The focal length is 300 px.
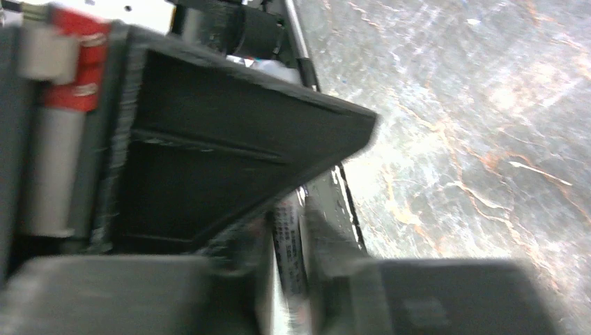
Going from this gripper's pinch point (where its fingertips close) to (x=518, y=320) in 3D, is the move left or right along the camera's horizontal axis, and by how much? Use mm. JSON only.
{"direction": "right", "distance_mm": 25}

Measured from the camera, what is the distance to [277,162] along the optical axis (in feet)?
0.34

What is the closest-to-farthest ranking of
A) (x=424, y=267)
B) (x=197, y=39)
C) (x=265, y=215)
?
(x=424, y=267) → (x=265, y=215) → (x=197, y=39)

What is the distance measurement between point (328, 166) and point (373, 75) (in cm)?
21.5

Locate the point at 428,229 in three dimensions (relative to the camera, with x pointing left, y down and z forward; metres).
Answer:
(-0.114, 0.052, 0.254)

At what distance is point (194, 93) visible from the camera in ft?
0.27

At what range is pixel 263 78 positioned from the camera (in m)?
0.09

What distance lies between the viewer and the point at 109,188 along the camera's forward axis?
0.07m

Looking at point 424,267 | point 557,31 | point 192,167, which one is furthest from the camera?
point 557,31

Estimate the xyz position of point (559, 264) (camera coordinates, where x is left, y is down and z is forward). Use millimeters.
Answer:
(-168, 61, 189)

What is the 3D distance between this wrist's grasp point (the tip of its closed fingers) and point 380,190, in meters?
0.17

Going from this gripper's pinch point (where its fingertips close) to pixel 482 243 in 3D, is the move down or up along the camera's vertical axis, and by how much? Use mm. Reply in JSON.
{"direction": "down", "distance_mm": 39}

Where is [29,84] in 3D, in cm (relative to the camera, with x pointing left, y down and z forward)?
(5.0, -1.6, 5.7)

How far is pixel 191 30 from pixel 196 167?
0.27 m

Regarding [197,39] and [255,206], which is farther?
[197,39]

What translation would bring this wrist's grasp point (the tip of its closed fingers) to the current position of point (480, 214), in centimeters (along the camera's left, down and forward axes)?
(-14.1, 1.8, 7.4)

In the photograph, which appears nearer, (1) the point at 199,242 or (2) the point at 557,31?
(1) the point at 199,242

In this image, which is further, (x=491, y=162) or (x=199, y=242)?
(x=491, y=162)

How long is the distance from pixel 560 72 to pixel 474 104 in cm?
5.0

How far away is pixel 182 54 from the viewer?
0.230 ft

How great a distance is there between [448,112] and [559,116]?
6.9 cm

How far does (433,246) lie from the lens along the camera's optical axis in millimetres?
252

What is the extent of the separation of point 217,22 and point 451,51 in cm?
22.8

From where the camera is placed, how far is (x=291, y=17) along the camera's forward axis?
0.39m

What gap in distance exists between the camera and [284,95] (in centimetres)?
9.5

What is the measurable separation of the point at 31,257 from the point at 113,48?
0.05m

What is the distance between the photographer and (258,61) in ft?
1.28
